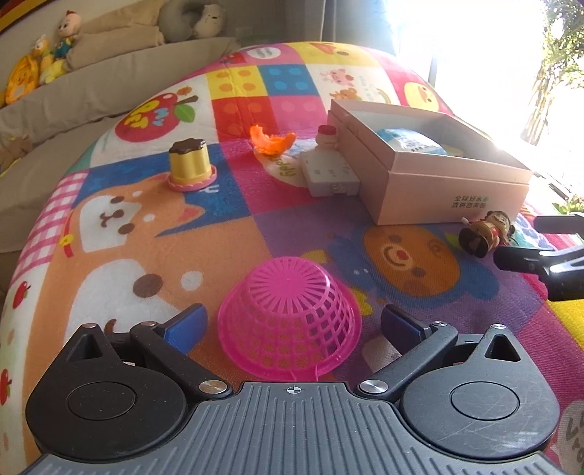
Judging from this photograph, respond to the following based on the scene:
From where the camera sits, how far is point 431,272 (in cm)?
18.9

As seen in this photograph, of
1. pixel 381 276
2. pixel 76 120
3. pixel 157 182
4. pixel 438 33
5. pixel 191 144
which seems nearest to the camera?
pixel 381 276

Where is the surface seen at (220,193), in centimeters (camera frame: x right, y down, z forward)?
(-7.2, -4.7, 26.3)

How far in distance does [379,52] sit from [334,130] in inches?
19.41

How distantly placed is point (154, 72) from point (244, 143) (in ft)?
2.922

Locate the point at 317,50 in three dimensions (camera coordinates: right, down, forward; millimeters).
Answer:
(55, -431, 507)

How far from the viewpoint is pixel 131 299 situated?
0.520ft

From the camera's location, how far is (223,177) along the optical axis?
0.290 m

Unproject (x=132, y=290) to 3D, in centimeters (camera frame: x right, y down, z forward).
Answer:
(-11.2, 3.4, 16.4)

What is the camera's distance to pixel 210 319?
0.154 metres

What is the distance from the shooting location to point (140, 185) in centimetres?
27.5

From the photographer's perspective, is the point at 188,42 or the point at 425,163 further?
the point at 188,42

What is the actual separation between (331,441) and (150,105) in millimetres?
496

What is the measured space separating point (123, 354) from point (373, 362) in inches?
4.70

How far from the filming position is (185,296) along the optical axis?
166 millimetres

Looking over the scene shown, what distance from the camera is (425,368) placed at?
0.228 ft

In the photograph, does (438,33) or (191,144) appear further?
(438,33)

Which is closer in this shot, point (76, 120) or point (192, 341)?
point (192, 341)

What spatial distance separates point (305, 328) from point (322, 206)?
0.486ft

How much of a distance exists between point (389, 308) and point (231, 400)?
0.309ft

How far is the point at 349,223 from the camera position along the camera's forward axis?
230 mm

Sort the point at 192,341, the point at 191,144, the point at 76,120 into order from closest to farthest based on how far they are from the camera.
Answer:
1. the point at 192,341
2. the point at 191,144
3. the point at 76,120

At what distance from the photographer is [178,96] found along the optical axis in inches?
15.10
